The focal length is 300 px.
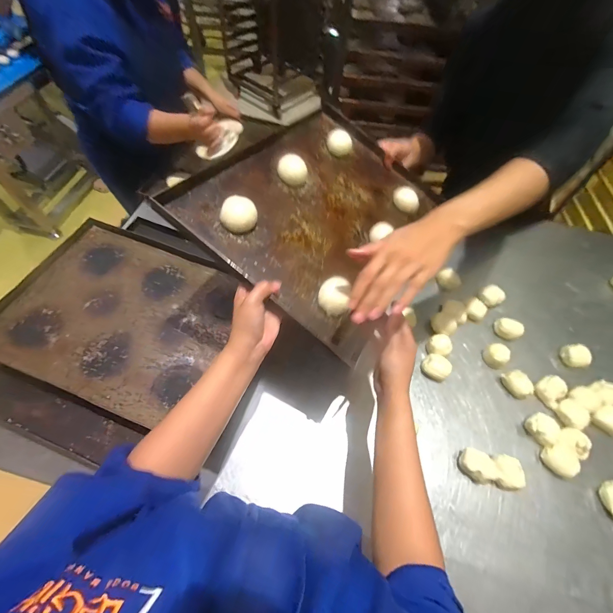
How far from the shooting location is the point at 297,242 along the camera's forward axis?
533 mm

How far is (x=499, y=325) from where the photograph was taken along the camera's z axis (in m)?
0.779

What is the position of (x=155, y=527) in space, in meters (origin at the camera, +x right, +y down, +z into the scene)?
(-0.130, 0.191, 0.262)

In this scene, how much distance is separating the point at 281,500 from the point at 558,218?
2.634 meters

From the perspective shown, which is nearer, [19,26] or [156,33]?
[156,33]

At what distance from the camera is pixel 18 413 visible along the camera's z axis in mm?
580

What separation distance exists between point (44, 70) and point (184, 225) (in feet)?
7.694

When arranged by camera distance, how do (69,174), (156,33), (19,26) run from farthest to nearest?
(69,174)
(19,26)
(156,33)

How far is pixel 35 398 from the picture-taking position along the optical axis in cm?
59.1

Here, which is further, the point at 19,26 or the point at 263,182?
the point at 19,26

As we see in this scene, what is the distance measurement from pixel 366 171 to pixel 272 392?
0.554m

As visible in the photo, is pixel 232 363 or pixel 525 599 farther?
pixel 525 599

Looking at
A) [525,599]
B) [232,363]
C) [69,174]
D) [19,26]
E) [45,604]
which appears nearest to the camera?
[45,604]

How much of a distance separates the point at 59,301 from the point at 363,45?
1.292 metres

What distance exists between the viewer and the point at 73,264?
748mm

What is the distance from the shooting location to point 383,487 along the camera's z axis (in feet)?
1.331

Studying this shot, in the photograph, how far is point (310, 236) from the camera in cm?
55.5

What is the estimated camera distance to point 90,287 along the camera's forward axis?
0.714 metres

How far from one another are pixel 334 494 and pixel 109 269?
720 millimetres

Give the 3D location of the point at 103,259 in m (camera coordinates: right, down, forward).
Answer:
(-0.507, -0.117, 0.759)

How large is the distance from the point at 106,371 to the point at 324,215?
53.9cm

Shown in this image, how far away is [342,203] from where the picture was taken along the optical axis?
62.9 cm

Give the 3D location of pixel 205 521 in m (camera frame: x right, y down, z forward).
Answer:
(-0.089, 0.189, 0.267)
